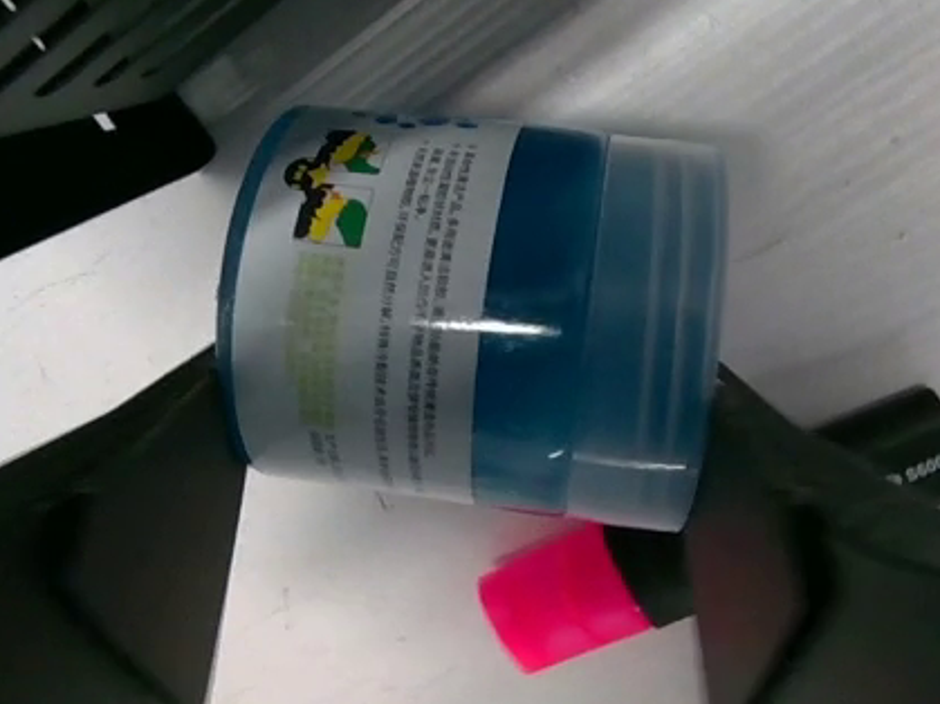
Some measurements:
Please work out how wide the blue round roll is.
70 mm
